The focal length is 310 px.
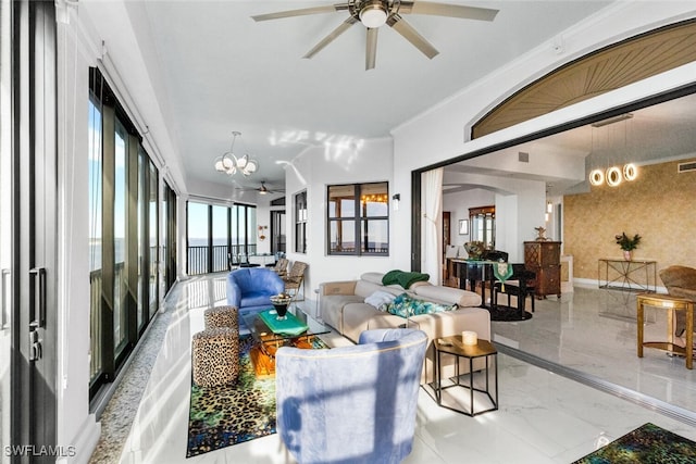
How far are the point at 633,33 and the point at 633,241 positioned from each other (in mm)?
7540

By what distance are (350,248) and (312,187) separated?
1.59 meters

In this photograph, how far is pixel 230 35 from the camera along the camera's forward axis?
290cm

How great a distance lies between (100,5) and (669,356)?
19.8 feet

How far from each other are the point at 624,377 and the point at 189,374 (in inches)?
170

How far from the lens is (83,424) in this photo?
6.40 ft

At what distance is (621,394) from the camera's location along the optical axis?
9.00 feet

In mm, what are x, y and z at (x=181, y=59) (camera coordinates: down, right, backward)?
(-1810, -1748, -3242)

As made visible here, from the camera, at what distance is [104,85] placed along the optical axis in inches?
103

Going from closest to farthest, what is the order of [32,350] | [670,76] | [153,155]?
[32,350] → [670,76] → [153,155]

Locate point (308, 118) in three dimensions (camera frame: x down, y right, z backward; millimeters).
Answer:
(-1850, -649, -5066)

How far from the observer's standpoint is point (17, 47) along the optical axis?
1.38m

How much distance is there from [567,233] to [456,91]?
7.64 metres

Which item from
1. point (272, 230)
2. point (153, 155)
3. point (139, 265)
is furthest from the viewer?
point (272, 230)

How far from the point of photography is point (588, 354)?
11.9ft

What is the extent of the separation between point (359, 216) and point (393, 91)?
110 inches

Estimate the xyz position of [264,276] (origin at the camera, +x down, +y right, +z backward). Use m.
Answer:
(0.73, -1.37, -5.10)

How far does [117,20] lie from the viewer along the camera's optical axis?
6.32 ft

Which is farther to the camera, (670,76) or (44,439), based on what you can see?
(670,76)

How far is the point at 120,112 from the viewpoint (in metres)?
3.06

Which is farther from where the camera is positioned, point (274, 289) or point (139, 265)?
point (274, 289)

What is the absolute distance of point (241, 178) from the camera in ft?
33.1

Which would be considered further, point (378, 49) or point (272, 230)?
point (272, 230)
